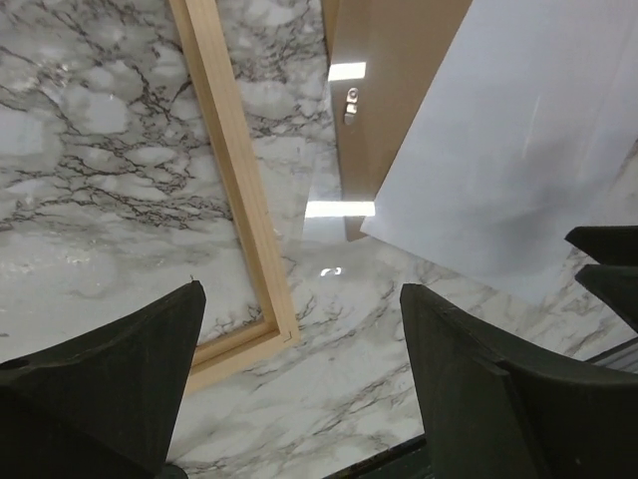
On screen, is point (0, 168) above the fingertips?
Yes.
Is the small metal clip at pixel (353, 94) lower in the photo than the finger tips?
No.
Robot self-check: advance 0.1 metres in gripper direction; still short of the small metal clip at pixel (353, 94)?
Yes.
